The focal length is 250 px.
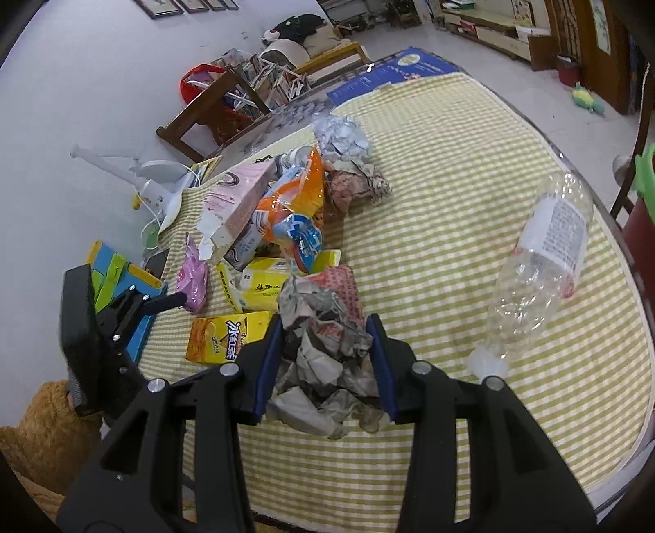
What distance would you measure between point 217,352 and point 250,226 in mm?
148

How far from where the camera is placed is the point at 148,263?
54.2 centimetres

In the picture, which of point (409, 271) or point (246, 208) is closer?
point (409, 271)

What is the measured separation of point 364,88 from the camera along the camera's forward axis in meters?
0.435

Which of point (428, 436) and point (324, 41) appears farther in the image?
point (324, 41)

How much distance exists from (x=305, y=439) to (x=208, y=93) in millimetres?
1103

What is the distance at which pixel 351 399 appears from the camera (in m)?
0.098

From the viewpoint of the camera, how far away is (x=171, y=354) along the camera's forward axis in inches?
13.42

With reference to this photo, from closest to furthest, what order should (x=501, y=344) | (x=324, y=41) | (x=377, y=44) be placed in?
1. (x=501, y=344)
2. (x=324, y=41)
3. (x=377, y=44)

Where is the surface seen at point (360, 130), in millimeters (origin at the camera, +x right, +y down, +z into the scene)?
(41, -149, 269)

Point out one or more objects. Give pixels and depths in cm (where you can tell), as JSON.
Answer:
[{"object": "crushed clear plastic bottle", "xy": [540, 275]}, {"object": "green-checked tablecloth", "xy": [450, 254], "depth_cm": 20.7}]

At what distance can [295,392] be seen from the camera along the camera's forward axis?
94mm

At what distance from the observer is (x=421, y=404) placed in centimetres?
6.3

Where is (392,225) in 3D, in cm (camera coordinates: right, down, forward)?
(6.8, -3.3, 25.2)

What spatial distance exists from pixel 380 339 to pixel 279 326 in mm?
45

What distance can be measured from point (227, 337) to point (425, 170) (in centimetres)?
29.0

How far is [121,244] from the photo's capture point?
1.769 ft

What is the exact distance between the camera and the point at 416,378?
0.072 meters
